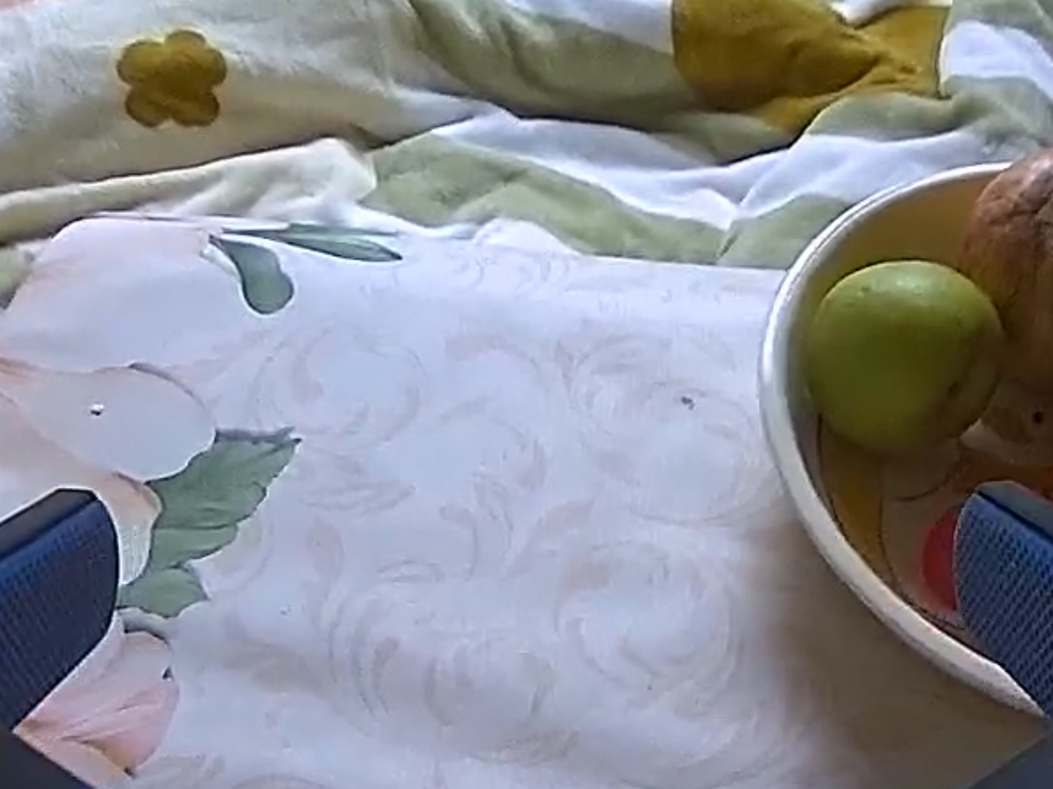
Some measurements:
Which vertical line of a 3x3 composition grid lies closer to the bowl near (891, 222): right or left?
A) left
B) right
=> B
Is the yellow-green fruit near (901, 358) closest to the left or right edge of the photo?
A) left
B) right
=> B
